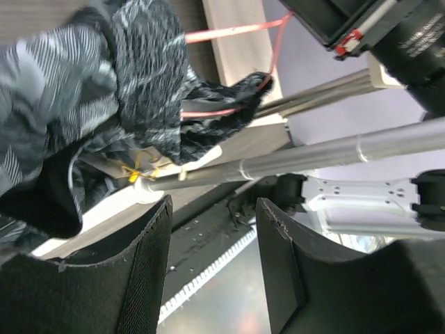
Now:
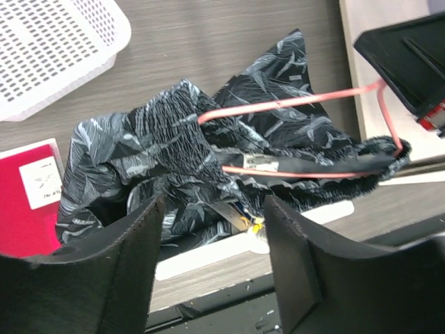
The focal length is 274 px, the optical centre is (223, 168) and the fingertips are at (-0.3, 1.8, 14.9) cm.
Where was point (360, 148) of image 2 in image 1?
[246, 84]
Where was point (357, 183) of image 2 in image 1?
[236, 117]
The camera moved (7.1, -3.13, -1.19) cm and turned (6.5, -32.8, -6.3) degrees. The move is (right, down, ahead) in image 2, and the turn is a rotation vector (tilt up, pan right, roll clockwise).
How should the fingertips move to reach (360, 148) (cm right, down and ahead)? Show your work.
Match in image 1: (246, 84)
Lens distortion: small
Corrected for the turn = (246, 84) rotated by (-6.5, 32.8, 6.3) degrees = (441, 114)
Shift in x = 441 − 360 = 81 px
Pixels from centre = 441 − 223 = 218 px
Depth = (focal length × move right − pixels from centre × move ahead) / shift = (274 × 7.1 − 218 × (-1.19)) / 81 = (1945.4 − (-259.42)) / 81 = 2204.82 / 81 = 27.2 cm
Right of the camera = (x − centre x) × depth / focal length = (360 − 223) × 27.2 / 274 = 13.6 cm
Down from the camera = (y − centre y) × depth / focal length = (148 − 168) × 27.2 / 274 = -2.0 cm
From the fingertips = (right, down, depth) − fingertips = (13.6, -2.0, 27.2) − (-0.3, 1.8, 14.9) = (13.9, -3.8, 12.3) cm
Between the fingers? no
